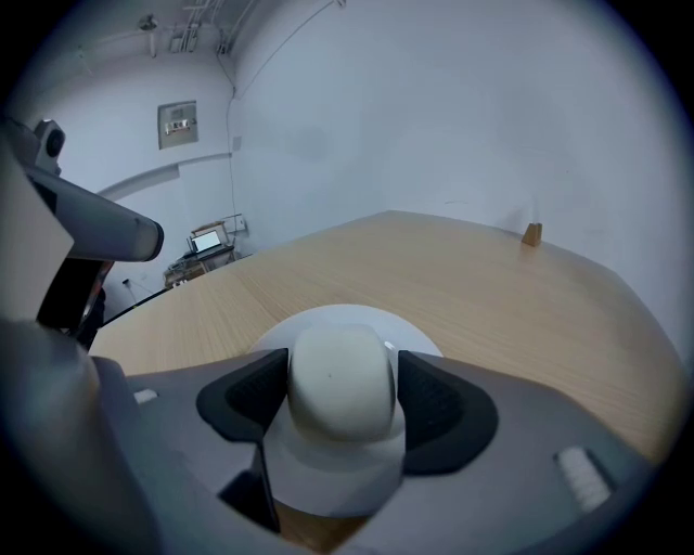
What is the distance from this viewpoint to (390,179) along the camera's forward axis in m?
0.58

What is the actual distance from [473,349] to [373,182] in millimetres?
683

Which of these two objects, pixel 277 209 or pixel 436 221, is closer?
pixel 436 221

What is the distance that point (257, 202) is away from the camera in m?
1.35

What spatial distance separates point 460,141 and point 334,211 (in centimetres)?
63.7

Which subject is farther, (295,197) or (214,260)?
(214,260)

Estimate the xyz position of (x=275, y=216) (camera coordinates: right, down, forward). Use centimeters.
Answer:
(-57.0, -46.5, 123.4)

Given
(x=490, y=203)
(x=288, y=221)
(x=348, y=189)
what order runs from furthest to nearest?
(x=288, y=221), (x=348, y=189), (x=490, y=203)

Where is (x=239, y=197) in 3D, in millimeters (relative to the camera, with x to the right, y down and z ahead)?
(-1161, -822, 1507)

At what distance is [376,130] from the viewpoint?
1.707ft

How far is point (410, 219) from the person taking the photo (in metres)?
0.49

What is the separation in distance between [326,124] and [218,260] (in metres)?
1.43

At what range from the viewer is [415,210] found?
570 millimetres

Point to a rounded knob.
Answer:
[339,379]

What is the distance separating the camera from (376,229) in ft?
1.40

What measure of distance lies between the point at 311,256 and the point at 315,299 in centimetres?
13.1

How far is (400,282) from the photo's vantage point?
0.22 metres

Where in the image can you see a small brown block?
[531,234]

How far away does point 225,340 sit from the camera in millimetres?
148
